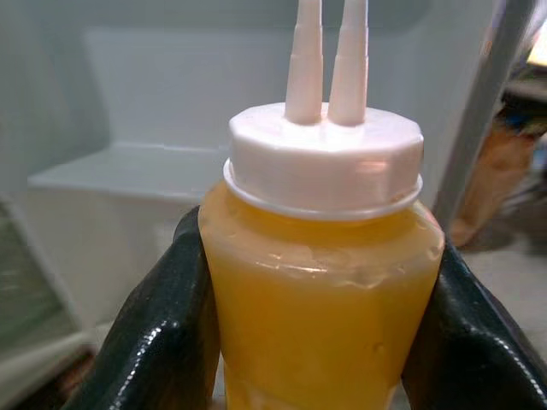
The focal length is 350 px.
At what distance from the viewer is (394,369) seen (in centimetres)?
6.9

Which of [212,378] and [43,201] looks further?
[43,201]

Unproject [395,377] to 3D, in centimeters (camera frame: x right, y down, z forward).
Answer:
(2.5, 3.6, 7.1)

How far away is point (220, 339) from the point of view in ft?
0.241

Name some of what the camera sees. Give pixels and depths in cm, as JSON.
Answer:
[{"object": "yellow sauce bottle", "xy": [320, 289], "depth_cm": 5.6}, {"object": "twin nozzles", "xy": [307, 84], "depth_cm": 6.0}]

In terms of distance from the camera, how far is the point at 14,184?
0.301 metres

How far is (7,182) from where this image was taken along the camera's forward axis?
0.974 feet

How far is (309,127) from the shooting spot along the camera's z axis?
6.1 cm

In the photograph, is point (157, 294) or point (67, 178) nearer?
point (157, 294)

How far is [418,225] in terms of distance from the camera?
6.5 centimetres

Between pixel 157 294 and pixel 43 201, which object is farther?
pixel 43 201

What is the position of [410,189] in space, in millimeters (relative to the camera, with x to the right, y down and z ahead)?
(25, -3, 62)

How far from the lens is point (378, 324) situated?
0.060m

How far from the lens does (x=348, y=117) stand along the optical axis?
62mm

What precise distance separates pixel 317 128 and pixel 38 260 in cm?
38.3

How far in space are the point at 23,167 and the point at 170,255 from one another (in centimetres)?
31.4
